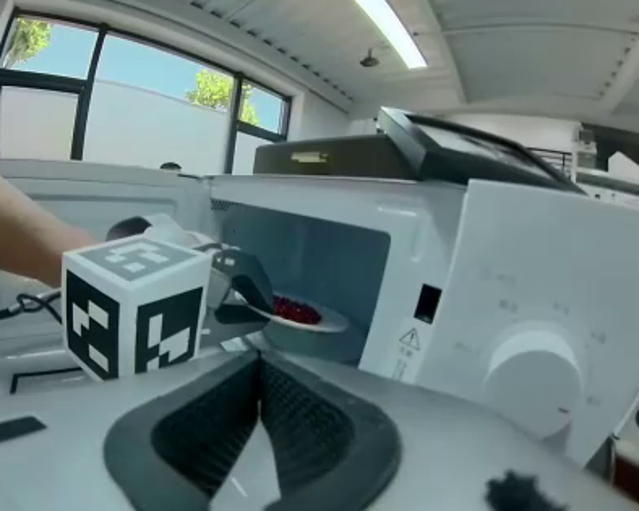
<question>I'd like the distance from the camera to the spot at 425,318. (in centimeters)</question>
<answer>Approx. 14.6 centimeters.</answer>
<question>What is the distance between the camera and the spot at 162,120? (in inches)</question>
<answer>Approx. 74.1 inches.</answer>
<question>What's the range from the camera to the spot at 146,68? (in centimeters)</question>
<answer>Approx. 157.3 centimeters.</answer>
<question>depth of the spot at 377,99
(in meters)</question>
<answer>Approx. 3.223 meters.</answer>
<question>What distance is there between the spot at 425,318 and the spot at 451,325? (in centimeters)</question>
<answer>Approx. 3.9 centimeters.</answer>
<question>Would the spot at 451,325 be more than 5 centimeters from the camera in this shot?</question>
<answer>Yep.</answer>
